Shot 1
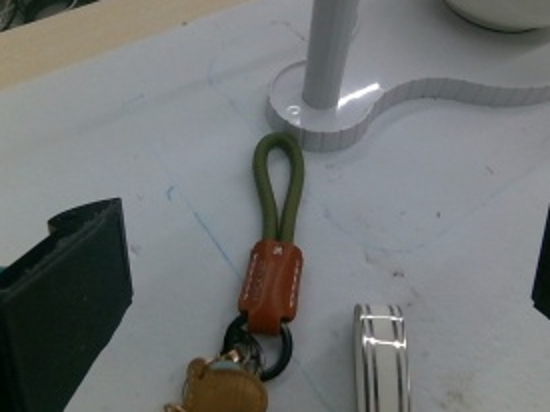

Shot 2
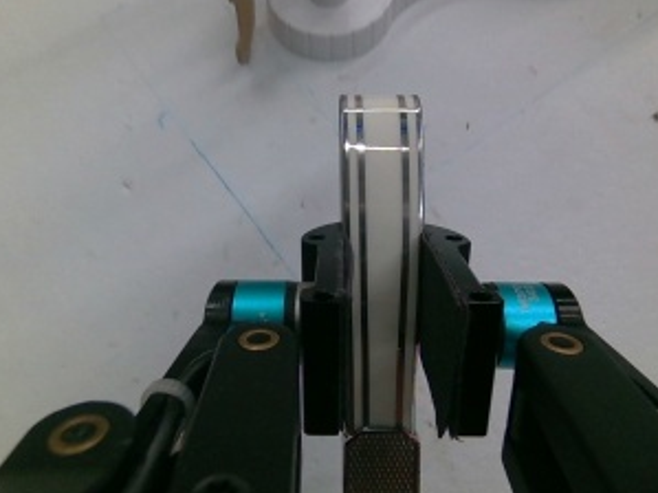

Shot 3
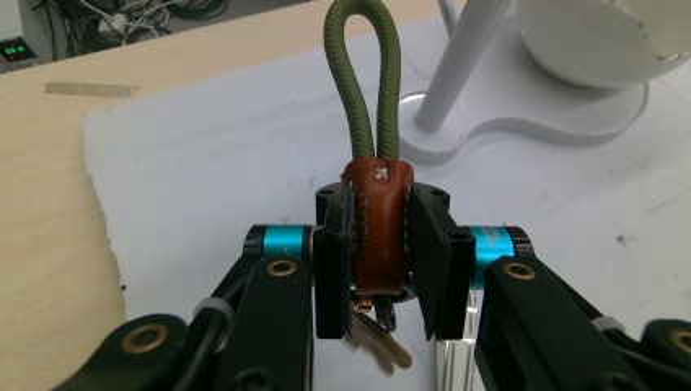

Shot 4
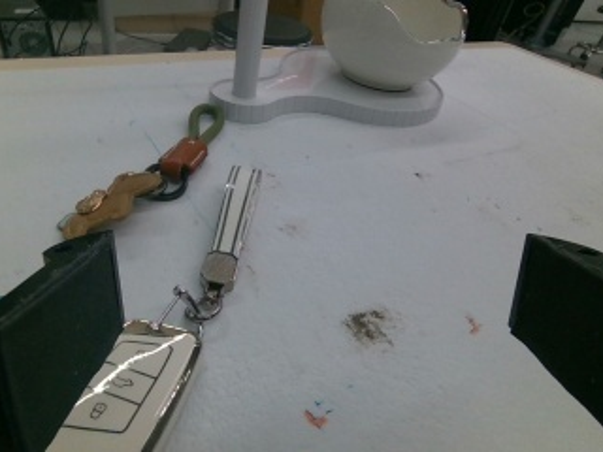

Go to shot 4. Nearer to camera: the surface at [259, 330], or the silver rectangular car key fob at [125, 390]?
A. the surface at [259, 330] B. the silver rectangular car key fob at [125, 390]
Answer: B. the silver rectangular car key fob at [125, 390]
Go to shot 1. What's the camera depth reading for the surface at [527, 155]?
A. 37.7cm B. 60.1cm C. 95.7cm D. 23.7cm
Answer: D. 23.7cm
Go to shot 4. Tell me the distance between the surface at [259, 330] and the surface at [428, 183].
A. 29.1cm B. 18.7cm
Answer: B. 18.7cm
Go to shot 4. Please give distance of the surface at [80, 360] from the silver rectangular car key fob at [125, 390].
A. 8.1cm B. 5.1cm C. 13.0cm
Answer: A. 8.1cm
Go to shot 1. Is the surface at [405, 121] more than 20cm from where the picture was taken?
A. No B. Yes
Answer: B. Yes
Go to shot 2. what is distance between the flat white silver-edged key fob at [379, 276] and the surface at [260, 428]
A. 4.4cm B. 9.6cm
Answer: A. 4.4cm
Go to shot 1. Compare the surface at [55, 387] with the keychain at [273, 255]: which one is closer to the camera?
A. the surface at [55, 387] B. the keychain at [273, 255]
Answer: A. the surface at [55, 387]
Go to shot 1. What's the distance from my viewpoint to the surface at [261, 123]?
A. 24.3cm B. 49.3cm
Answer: A. 24.3cm
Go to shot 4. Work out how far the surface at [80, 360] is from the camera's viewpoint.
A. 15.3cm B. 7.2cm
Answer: B. 7.2cm
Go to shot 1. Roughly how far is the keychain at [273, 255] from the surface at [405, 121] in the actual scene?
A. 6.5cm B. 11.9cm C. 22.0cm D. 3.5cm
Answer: B. 11.9cm
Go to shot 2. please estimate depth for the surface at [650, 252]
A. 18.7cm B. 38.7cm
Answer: A. 18.7cm
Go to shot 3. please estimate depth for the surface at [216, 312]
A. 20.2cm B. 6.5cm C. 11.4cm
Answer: B. 6.5cm
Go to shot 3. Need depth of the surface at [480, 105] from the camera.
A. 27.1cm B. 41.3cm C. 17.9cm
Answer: A. 27.1cm
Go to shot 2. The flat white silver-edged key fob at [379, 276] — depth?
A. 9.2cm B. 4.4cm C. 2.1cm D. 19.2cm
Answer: A. 9.2cm
